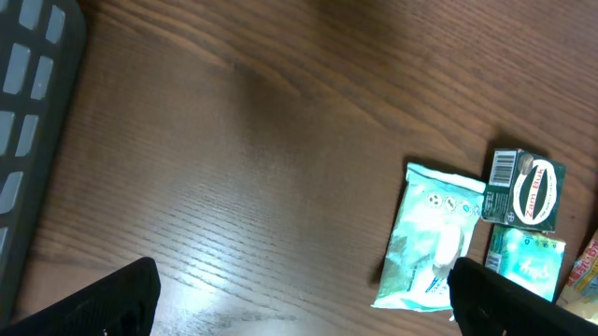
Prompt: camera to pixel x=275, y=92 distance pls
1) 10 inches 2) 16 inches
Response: 1

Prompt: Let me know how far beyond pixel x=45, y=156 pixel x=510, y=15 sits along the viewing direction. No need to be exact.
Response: 2 inches

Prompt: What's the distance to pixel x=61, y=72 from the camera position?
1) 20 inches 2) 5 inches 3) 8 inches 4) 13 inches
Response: 3

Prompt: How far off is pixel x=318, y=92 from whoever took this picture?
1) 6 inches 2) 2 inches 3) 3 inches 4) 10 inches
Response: 4

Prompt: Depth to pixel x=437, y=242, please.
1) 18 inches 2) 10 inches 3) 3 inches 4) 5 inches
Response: 2

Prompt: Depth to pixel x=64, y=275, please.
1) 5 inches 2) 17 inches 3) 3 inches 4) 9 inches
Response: 4

